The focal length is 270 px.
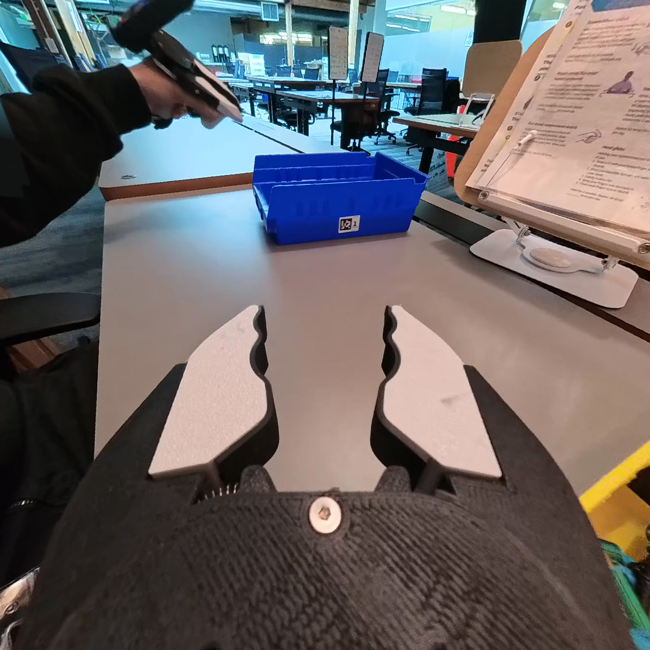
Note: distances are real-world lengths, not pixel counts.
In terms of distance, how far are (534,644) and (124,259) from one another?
0.553m

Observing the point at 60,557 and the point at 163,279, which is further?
the point at 163,279

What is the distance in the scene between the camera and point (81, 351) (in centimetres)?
39.1

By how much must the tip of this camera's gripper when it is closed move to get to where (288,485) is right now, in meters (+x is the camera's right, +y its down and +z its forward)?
(-0.028, 0.130, 0.063)

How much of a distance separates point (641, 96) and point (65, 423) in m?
0.731

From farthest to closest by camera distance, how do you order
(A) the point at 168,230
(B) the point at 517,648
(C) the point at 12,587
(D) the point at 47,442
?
(A) the point at 168,230 → (D) the point at 47,442 → (C) the point at 12,587 → (B) the point at 517,648

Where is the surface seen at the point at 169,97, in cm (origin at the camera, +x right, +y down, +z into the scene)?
(-24.6, -35.9, 43.1)

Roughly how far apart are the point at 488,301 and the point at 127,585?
1.441 ft

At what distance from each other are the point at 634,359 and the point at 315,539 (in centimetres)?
44.9

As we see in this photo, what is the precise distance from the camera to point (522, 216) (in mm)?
379

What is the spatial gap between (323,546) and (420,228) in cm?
60.9

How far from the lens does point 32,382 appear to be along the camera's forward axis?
0.331m

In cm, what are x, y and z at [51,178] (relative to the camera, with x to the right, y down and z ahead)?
(-37.4, -20.0, 37.3)

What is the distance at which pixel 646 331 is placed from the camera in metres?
0.351

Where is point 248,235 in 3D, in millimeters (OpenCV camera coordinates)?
(-145, -171, 520)

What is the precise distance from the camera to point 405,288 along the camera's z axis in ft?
1.333

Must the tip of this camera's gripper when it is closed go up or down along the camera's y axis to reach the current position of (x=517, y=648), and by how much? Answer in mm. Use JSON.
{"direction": "down", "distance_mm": 52}

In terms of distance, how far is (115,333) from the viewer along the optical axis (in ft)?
1.043

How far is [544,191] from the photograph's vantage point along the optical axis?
0.360 metres

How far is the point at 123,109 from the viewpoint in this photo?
408 millimetres

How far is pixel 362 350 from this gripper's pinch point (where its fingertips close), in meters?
0.176

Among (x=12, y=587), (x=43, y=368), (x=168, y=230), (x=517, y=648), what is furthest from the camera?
(x=168, y=230)

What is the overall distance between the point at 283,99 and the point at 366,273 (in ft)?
13.927

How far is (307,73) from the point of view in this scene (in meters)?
4.029

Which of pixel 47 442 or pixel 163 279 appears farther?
pixel 163 279

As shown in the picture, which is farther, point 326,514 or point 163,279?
point 163,279

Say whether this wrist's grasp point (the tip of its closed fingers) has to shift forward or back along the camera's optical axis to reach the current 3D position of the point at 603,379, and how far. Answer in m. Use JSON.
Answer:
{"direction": "forward", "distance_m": 0.147}
